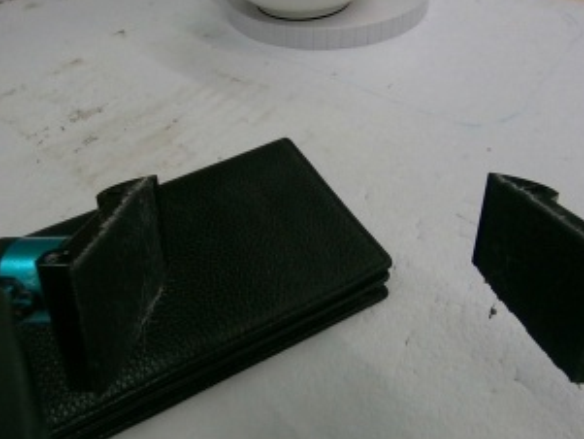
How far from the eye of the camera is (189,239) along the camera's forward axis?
171mm

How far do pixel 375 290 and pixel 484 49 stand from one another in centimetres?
21.8

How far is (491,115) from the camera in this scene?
242 millimetres

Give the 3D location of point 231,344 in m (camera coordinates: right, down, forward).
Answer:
(-0.020, 0.042, 0.141)

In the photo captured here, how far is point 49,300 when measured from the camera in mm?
70

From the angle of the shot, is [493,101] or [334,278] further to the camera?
[493,101]

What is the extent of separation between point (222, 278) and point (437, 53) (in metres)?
0.231

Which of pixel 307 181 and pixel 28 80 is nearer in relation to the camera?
pixel 307 181

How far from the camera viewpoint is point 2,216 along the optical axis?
0.210 metres

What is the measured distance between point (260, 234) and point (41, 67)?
0.842 feet

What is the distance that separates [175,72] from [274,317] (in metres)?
0.216

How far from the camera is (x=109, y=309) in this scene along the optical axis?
0.080 m

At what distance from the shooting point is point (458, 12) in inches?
13.19

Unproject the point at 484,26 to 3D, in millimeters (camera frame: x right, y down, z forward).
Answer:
(143, -144, 316)

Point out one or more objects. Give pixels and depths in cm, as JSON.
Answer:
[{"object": "wallet", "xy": [264, 232], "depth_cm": 17.1}]

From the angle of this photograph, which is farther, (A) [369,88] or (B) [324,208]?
(A) [369,88]

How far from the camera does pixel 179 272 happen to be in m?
0.160

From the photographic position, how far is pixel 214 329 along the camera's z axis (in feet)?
0.472
